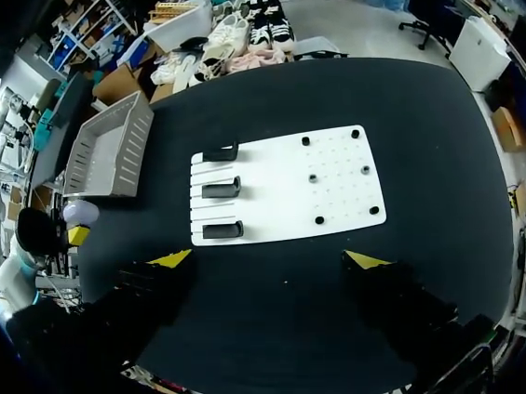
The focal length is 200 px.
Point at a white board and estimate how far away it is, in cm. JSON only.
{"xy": [289, 186], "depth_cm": 28.6}
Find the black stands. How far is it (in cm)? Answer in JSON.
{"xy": [222, 190], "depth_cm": 27.9}
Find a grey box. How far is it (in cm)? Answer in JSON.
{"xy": [107, 143], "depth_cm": 44.1}
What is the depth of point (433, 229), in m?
0.224
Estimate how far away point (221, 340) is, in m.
0.242
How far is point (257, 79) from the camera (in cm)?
37.0
